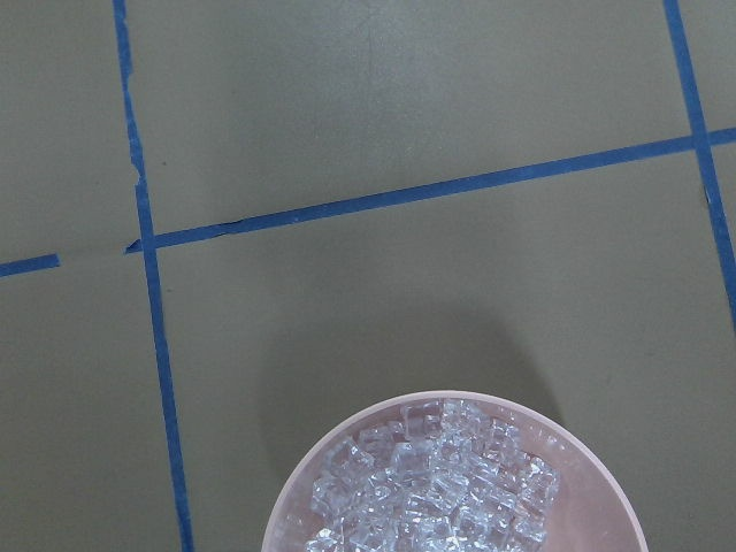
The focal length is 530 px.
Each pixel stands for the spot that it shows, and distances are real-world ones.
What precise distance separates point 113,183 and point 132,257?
0.194ft

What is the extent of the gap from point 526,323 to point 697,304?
0.381 ft

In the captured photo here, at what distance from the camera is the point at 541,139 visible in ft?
1.25

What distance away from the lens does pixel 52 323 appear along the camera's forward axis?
1.322 ft

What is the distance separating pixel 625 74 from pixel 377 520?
346 millimetres

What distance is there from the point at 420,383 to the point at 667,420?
0.555ft

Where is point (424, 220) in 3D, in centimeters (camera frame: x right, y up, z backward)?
(4.0, 3.9, -38.3)

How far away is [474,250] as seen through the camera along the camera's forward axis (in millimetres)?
379

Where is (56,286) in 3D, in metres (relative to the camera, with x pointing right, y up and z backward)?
(-0.238, -0.010, -0.404)

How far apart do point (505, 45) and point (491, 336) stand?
21.1 cm

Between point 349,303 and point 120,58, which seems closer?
point 349,303

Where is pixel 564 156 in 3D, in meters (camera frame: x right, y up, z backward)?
(0.138, 0.083, -0.377)

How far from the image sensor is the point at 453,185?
1.256ft

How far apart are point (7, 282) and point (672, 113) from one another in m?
0.51

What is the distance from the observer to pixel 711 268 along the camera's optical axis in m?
0.36

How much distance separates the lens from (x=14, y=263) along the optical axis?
40.8 cm

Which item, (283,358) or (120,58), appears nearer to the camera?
(283,358)

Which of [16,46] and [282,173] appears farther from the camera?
[16,46]

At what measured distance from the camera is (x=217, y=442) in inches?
15.22

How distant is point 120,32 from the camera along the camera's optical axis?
413 millimetres

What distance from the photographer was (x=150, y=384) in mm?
393
